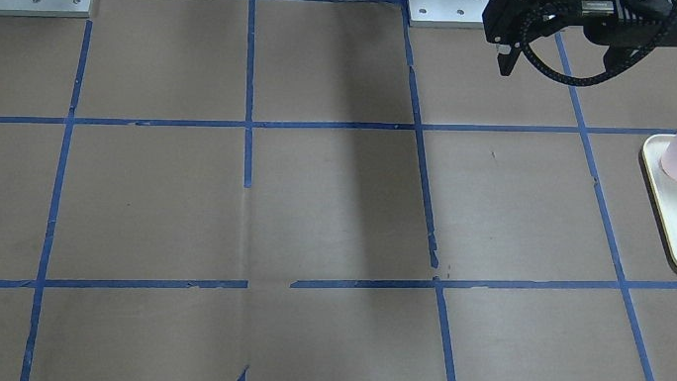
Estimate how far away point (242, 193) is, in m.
0.915
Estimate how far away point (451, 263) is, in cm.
87.8
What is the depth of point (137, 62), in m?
1.019
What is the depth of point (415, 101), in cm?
100.4
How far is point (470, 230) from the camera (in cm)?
90.7
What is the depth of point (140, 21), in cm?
105.2
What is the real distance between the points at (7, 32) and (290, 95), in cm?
43.9
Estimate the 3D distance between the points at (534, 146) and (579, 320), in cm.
25.5
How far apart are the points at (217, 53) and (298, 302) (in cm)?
40.5
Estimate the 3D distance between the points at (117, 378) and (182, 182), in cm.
26.4
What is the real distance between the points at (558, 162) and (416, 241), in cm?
24.2
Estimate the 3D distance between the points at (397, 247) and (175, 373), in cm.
31.4
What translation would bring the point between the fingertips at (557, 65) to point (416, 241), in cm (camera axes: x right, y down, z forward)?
-6.9, 17.7, 31.0
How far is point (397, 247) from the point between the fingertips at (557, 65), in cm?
36.4
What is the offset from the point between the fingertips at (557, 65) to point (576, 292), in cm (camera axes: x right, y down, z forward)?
12.8, 23.8, 28.0
